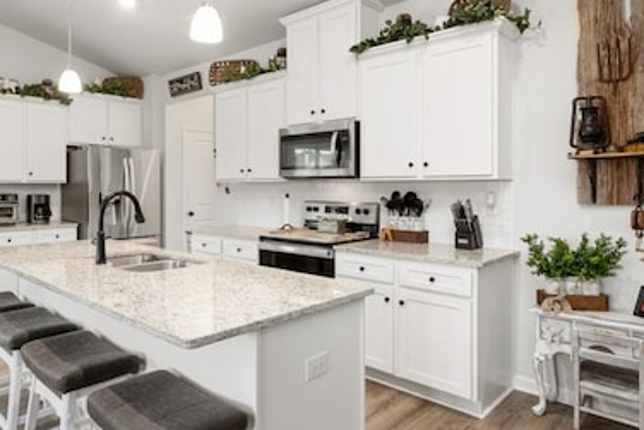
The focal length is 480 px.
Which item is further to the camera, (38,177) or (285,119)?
(38,177)

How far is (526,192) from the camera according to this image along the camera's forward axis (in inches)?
127

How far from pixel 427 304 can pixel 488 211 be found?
0.83 meters

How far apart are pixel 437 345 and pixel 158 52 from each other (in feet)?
13.8

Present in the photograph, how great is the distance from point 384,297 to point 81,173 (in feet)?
12.5

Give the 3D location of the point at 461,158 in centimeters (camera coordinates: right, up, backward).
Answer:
(88, 37, -316)

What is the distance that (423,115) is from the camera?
10.8 ft

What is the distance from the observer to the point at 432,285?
299 cm

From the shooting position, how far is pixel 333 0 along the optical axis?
12.0ft

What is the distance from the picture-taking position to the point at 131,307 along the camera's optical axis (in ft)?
5.35

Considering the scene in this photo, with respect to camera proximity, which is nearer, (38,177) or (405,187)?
(405,187)

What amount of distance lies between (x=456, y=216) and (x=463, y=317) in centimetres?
73

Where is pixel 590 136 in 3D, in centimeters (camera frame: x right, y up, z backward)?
(145, 44, -276)

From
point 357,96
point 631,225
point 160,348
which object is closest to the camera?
point 160,348

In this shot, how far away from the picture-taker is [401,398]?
10.4 feet

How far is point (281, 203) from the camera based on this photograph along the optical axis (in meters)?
4.69

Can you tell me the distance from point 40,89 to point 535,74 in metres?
4.86

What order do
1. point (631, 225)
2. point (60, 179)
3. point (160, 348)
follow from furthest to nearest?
point (60, 179) → point (631, 225) → point (160, 348)

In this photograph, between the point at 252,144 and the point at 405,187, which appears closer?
the point at 405,187

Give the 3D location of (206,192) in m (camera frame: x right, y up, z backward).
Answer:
(-1.48, 0.29, -5.99)

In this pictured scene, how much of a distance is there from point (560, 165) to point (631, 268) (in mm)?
693

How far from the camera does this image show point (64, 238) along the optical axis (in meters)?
5.08

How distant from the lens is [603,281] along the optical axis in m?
3.00
